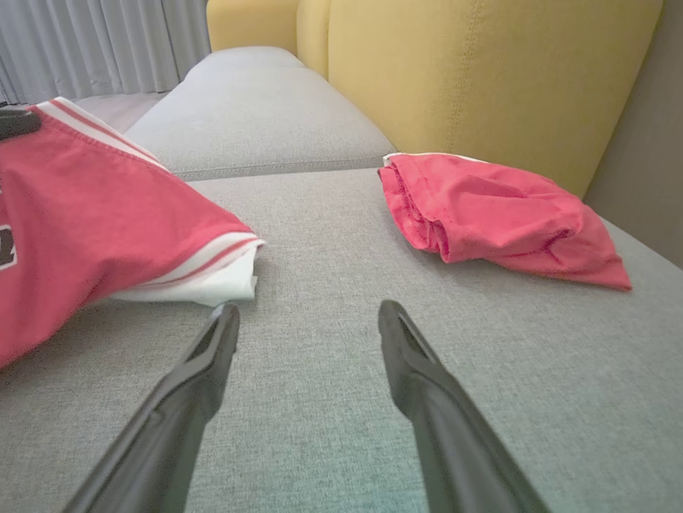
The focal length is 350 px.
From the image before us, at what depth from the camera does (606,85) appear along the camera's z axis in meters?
0.57

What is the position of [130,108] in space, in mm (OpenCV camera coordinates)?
(-1610, -1134, 2591)

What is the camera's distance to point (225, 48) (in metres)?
2.46

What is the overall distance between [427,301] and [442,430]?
0.17m

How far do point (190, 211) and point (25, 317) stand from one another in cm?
10.4

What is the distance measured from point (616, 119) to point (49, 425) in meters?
0.79

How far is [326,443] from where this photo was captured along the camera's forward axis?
0.500ft

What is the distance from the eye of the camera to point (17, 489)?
0.402 ft

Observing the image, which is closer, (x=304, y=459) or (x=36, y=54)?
(x=304, y=459)

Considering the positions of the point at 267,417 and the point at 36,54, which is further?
the point at 36,54

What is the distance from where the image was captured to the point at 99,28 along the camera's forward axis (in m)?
2.85

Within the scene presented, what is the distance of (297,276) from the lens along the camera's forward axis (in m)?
0.24

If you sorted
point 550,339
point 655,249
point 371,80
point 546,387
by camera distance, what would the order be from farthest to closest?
1. point 371,80
2. point 655,249
3. point 550,339
4. point 546,387

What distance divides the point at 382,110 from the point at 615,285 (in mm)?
671

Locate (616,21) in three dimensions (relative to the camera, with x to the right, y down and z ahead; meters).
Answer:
(0.371, -0.317, 0.517)

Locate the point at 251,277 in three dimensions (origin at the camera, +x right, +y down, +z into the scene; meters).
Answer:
(-0.054, 0.013, 0.207)

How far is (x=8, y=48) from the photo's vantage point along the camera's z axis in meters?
2.72

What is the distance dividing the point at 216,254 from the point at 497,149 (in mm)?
526

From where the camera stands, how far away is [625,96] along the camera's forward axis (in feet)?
1.92

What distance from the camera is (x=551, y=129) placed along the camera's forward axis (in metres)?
0.59

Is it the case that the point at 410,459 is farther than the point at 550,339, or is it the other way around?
the point at 550,339

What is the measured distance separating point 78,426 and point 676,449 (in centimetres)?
28.0

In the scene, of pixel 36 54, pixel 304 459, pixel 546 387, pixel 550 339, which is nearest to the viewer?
pixel 304 459
